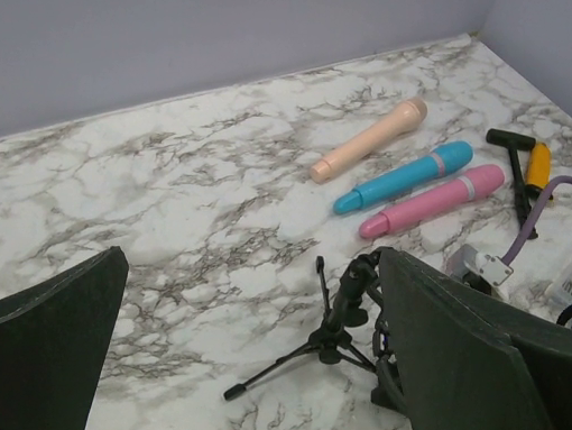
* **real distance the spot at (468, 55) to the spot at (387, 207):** 45.8 cm
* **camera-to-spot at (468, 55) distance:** 87.7 cm
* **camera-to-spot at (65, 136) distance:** 63.6 cm
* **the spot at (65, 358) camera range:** 10.5 cm
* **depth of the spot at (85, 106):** 65.4 cm
